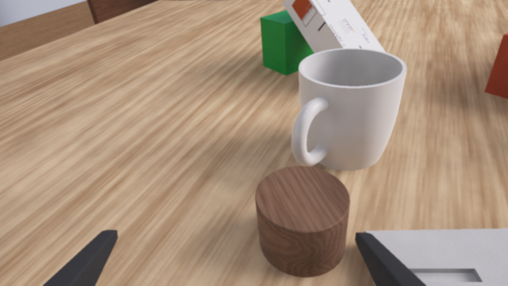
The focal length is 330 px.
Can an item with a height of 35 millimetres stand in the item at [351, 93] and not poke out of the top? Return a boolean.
True
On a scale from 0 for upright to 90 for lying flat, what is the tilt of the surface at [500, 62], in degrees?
0
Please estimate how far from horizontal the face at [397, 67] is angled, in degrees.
90
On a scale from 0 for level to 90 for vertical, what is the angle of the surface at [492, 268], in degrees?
0
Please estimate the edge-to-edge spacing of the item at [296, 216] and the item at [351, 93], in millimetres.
15
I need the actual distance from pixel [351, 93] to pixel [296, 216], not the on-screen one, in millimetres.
91
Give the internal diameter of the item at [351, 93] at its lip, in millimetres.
70
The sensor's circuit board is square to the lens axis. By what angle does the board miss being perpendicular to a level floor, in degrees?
35
